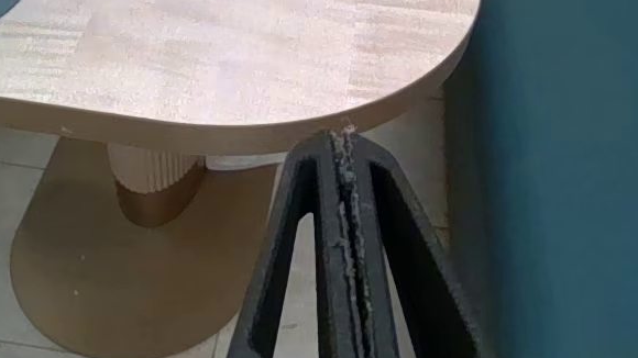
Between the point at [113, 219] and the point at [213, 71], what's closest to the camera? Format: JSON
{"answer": "point at [213, 71]"}
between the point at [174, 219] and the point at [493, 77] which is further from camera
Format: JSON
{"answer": "point at [174, 219]"}
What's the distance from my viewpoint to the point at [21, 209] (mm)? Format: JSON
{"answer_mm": 1171}
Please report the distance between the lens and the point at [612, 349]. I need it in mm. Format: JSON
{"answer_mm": 623}
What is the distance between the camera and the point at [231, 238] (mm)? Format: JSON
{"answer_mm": 1169}
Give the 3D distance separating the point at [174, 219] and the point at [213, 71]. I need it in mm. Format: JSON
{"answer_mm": 868}
